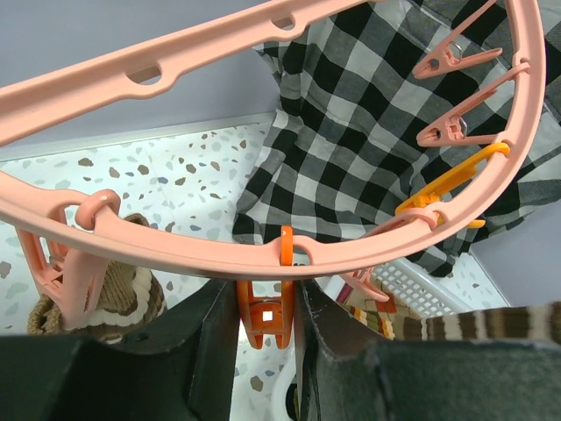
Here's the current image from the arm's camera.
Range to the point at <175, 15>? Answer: 43.3 centimetres
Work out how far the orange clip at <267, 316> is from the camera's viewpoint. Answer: 13.6 centimetres
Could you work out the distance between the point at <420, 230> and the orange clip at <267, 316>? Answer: 6.9 centimetres
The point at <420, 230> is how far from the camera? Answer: 13.2 centimetres
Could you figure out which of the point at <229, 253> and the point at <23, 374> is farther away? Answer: The point at <229, 253>
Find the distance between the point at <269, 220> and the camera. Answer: 53.7 centimetres
